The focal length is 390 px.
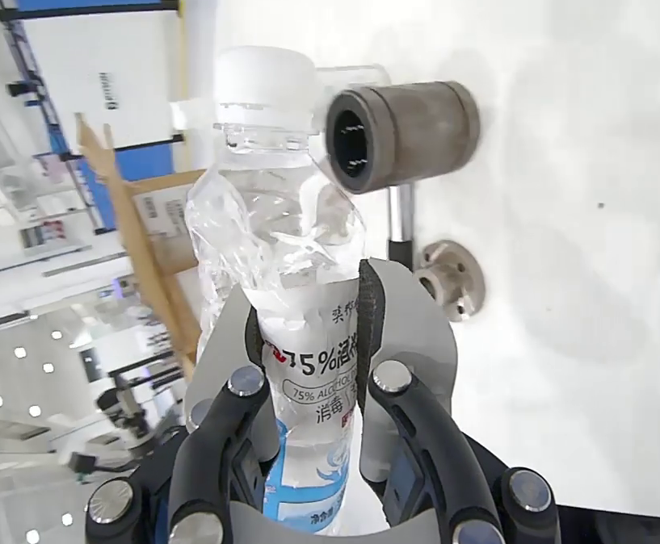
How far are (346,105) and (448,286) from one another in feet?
0.376

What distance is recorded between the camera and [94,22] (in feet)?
9.101

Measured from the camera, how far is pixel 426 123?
7.20 inches

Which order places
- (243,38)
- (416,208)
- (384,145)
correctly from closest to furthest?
1. (384,145)
2. (416,208)
3. (243,38)

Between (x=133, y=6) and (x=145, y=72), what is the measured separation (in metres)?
0.600

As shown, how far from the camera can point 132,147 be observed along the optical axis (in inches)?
157.26

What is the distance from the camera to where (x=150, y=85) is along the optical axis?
344.2 centimetres

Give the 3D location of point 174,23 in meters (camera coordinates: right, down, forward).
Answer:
(-1.219, -1.894, 3.006)

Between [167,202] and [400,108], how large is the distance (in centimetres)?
37.5

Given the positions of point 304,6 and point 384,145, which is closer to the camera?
point 384,145

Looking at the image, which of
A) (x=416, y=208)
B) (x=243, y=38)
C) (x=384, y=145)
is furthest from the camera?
(x=243, y=38)

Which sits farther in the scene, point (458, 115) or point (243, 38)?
point (243, 38)

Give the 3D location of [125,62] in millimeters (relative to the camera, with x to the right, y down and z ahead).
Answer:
(-1655, -1658, 3145)

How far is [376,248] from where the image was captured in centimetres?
32.1

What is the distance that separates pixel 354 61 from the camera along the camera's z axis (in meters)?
0.272

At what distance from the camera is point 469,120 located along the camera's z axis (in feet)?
0.630

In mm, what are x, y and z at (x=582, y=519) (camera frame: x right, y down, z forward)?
(476, 476, 682)

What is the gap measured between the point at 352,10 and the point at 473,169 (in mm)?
144

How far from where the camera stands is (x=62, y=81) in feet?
10.117

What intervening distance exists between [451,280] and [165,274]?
318 millimetres

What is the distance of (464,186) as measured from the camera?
0.705 ft

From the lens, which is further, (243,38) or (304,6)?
(243,38)

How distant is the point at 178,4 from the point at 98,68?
0.816 meters
